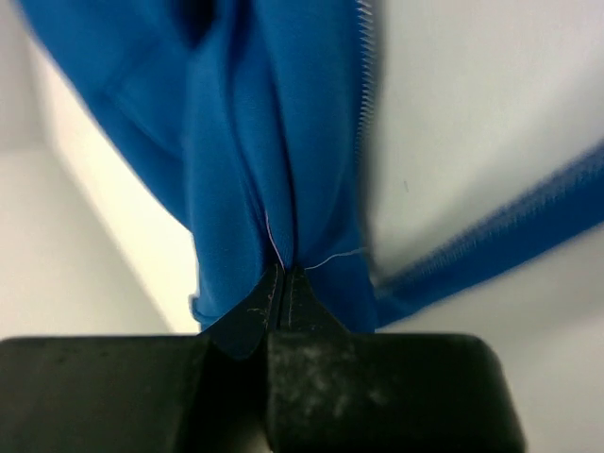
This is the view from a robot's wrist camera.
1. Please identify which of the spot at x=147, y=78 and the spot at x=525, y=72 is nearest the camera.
the spot at x=525, y=72
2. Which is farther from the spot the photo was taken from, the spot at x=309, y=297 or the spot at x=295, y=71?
the spot at x=295, y=71
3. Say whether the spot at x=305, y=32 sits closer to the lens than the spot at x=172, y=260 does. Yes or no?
yes
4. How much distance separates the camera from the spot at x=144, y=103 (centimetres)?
22.4 centimetres
